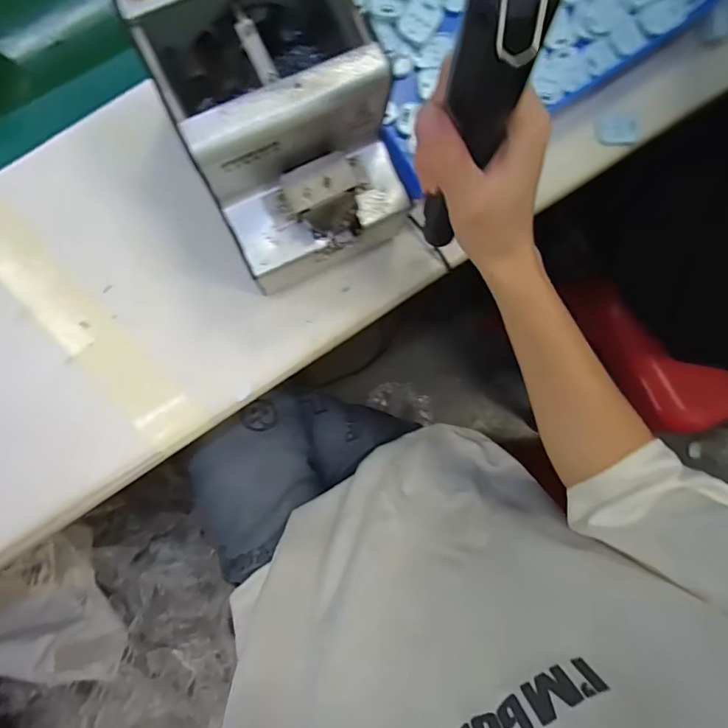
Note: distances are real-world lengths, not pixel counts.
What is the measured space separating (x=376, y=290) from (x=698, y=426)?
0.658 metres

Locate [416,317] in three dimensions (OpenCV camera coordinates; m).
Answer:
(0.125, -0.111, 1.116)

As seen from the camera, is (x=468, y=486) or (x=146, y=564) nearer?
(x=468, y=486)

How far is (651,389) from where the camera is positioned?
0.770 meters

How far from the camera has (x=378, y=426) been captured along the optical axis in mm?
590

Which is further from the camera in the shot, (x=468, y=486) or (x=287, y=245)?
(x=468, y=486)

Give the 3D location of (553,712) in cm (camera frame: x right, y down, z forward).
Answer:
(9.3, 17.1, 23.0)

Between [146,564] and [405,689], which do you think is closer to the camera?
[405,689]

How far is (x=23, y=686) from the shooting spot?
37.69 inches

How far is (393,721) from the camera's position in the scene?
0.275m

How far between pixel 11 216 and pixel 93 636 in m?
0.964

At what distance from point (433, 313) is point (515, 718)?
92.3cm

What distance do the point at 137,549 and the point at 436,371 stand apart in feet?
2.650

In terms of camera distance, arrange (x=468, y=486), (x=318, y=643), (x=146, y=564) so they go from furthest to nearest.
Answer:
(x=146, y=564) → (x=468, y=486) → (x=318, y=643)

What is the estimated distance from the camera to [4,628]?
924 millimetres

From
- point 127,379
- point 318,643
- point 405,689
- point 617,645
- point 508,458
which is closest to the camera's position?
point 617,645

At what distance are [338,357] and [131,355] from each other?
2.439 feet

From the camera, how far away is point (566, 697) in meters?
0.235

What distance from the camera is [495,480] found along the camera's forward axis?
1.726 feet

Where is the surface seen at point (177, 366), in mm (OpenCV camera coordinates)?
(-157, 2, 394)

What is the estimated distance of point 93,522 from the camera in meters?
1.057

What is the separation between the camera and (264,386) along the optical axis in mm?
404

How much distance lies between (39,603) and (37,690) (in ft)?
0.569
